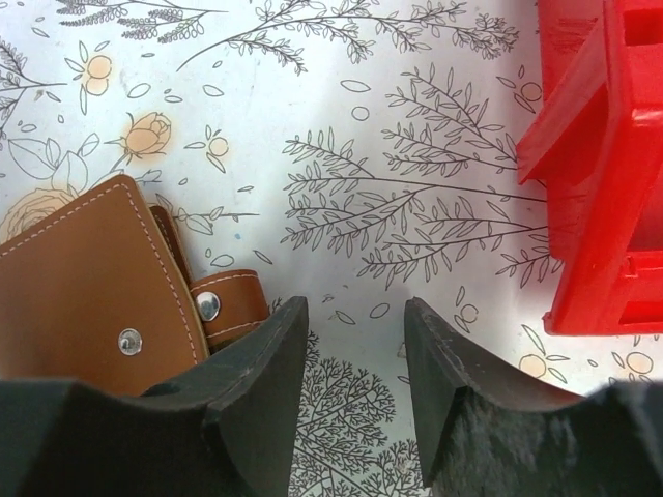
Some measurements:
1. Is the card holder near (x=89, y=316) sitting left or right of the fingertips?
Left, judging by the image.
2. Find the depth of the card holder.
It's roughly 14.7 cm from the lens.
